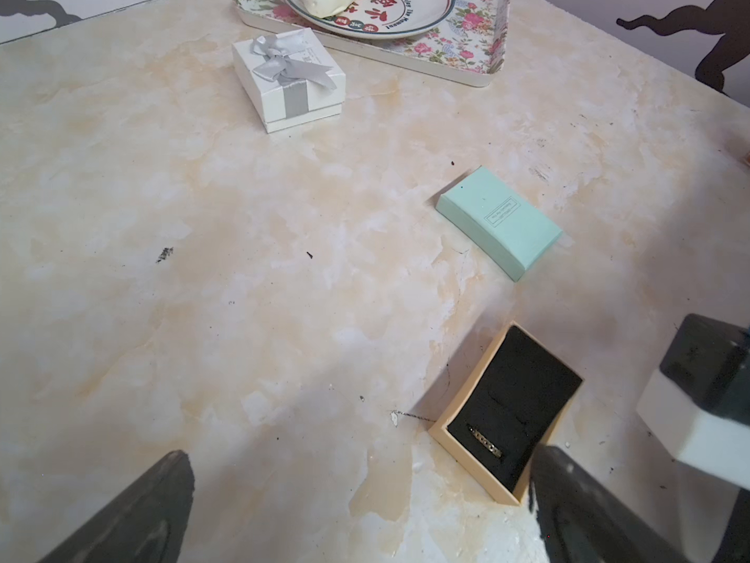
- If the fingertips moved straight toward the box at [289, 100] and could travel 100 mm, would they reach it?
- No.
- Given the location of the silver ribbon bow at [285, 70], what camera-frame translation (left/right, up/down, forward/back) would bring the box at [289, 100] to it? Use mm.
- Left by 2 mm; up by 23 mm; back by 1 mm.
